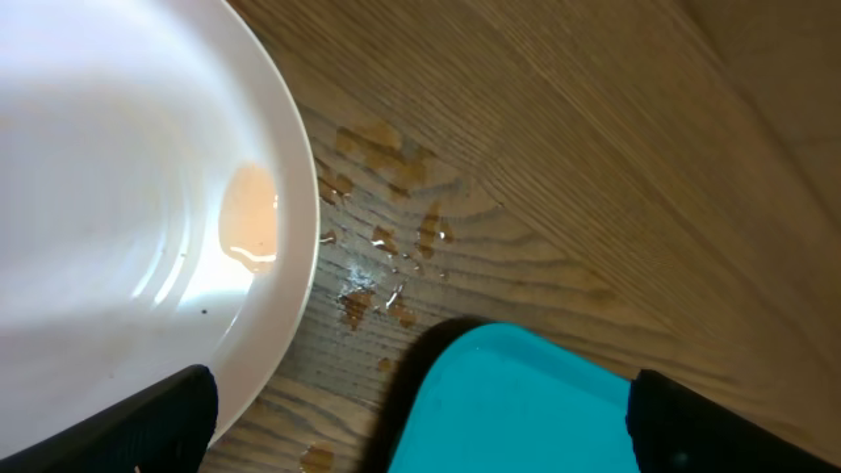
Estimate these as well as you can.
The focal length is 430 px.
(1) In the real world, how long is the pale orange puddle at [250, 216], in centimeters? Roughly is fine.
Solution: 4cm
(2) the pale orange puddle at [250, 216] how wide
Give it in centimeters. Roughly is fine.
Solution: 2cm
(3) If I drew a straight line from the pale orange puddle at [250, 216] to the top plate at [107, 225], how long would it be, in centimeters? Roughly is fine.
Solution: 5cm
